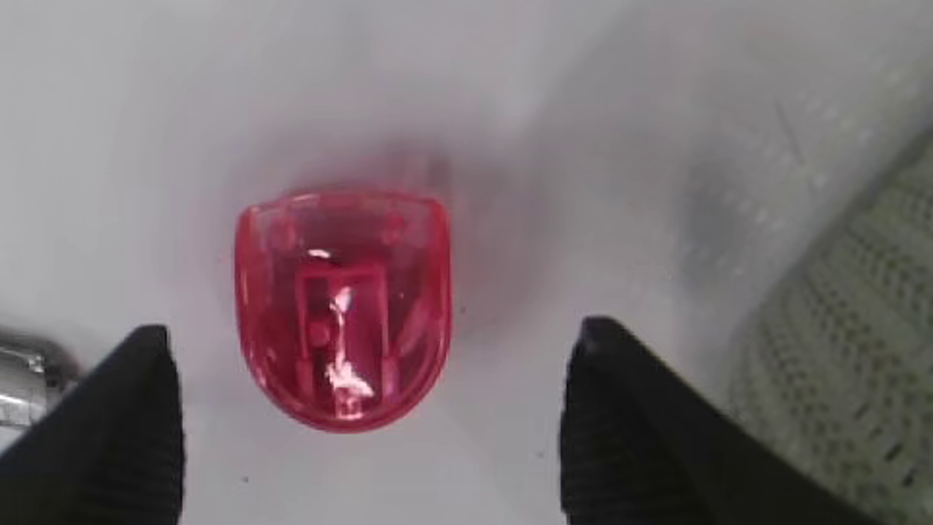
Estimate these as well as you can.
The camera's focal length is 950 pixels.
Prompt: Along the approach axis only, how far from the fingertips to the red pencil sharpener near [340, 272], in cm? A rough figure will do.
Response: 4 cm

